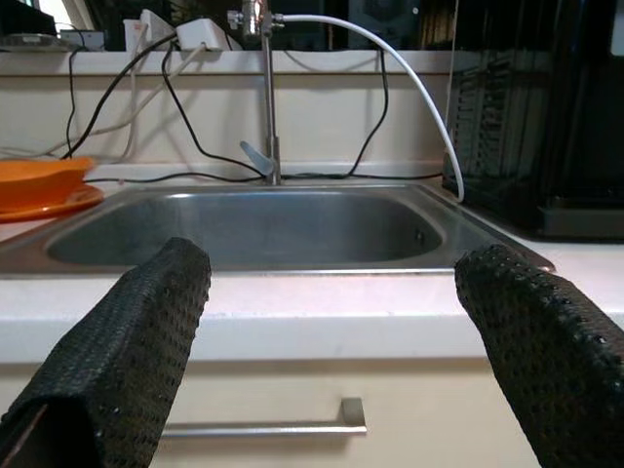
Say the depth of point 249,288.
About 30.1 centimetres

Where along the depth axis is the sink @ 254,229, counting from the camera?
About 71.8 centimetres

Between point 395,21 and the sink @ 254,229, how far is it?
About 47.5 centimetres

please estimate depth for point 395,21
About 74.0 centimetres

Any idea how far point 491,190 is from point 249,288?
About 36.1 centimetres

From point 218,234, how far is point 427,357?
About 52.2 centimetres

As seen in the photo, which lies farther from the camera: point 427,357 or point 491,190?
Point 491,190

